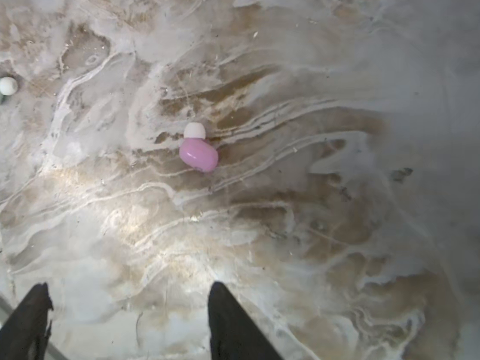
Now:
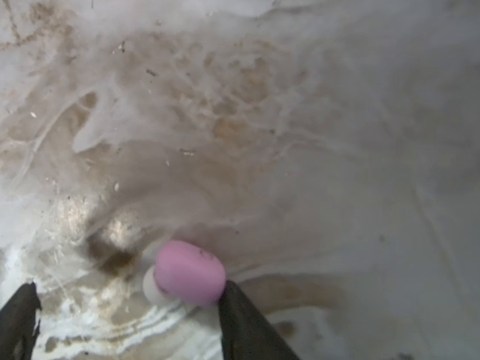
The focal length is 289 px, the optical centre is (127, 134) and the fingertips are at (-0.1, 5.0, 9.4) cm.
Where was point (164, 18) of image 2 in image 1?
out of view
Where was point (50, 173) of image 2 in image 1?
[209, 17]
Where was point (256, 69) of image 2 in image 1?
out of view
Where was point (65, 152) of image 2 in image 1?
[226, 5]
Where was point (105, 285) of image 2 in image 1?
[222, 99]
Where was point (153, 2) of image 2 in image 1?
out of view
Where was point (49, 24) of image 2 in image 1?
out of view
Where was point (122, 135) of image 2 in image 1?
[272, 2]
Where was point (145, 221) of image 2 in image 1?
[267, 61]
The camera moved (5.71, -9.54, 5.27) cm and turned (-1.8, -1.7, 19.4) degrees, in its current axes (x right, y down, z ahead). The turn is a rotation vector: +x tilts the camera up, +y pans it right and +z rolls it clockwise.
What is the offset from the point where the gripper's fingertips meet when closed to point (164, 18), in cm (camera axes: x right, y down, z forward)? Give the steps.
Same point in image 1: out of view, so can't triangulate
Depth by eye ≈ 8.9 cm
Right of the camera ≈ 1.1 cm
Down from the camera ≈ -3.4 cm
From the fingertips = (right, down, depth) − fingertips = (1.1, -3.4, 8.9) − (-0.1, 5.0, 9.4) = (1.2, -8.4, -0.5) cm
Between the fingers? no
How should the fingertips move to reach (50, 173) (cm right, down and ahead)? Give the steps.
Same point in image 1: (209, 17)
Lens distortion: small
Corrected for the turn = (209, 17) rotated by (1.8, 1.7, -19.4) degrees = (173, -17)
Disparity in y = -17 − 173 = -190 px
Pixels from centre = -17 − 134 = -151 px
Depth = (focal length × move down − pixels from centre × move ahead) / disparity = (289 × (-9.54) − (-151) × 5.27) / (-190) = (-2757.06 − (-795.77)) / (-190) = -1961.29 / (-190) = 10.3 cm
Right of the camera = (x − centre x) × depth / focal length = (50 − 127) × 10.3 / 289 = -2.7 cm
Down from the camera = (y − centre y) × depth / focal length = (173 − 134) × 10.3 / 289 = 1.4 cm
From the fingertips = (right, down, depth) − fingertips = (-2.7, 1.4, 10.3) − (-0.1, 5.0, 9.4) = (-2.6, -3.6, 0.9) cm
Between the fingers? no
